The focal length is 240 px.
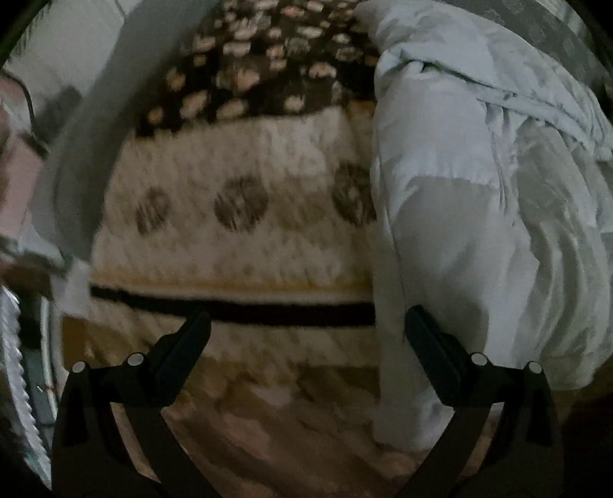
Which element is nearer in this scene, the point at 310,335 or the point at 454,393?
the point at 454,393

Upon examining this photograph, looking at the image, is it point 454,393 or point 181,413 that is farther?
point 181,413

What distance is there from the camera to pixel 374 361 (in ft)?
0.476

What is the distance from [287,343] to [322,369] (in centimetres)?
3.0

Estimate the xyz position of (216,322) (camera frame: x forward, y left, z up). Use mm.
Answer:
(161, 67, -58)

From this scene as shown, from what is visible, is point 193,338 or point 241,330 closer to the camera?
point 193,338

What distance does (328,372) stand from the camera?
146 millimetres

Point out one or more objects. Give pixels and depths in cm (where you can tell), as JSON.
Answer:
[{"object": "large pale grey-white garment", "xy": [479, 215]}, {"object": "dark cable", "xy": [28, 99]}, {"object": "patterned carpet", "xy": [238, 238], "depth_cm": 17.0}]

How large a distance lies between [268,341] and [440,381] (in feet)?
0.386

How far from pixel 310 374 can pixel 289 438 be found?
0.059 m

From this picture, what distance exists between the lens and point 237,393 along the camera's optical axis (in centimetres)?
14.6

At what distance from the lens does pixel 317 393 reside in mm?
142

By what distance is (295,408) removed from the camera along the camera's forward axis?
14.0 cm

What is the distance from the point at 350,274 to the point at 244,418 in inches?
5.44

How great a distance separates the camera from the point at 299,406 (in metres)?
0.140

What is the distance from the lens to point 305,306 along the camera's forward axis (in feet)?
0.521

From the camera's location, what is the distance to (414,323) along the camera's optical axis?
0.314ft

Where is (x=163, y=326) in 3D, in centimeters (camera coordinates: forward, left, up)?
(16.2, 11.8, -6.7)
